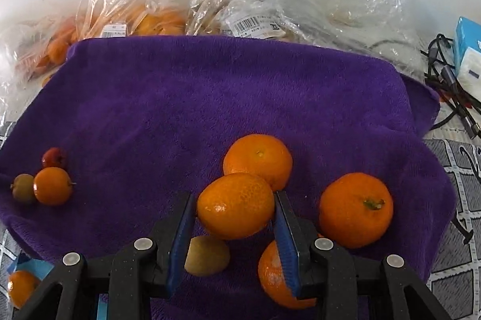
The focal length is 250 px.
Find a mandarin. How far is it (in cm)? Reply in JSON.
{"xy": [235, 205], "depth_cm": 10.0}
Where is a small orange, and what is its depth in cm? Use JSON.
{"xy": [52, 185], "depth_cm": 13.9}
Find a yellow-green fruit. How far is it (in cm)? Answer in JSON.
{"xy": [207, 256], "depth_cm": 11.0}
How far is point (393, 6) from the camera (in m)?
0.205
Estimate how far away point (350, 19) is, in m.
0.233
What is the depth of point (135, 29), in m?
0.246
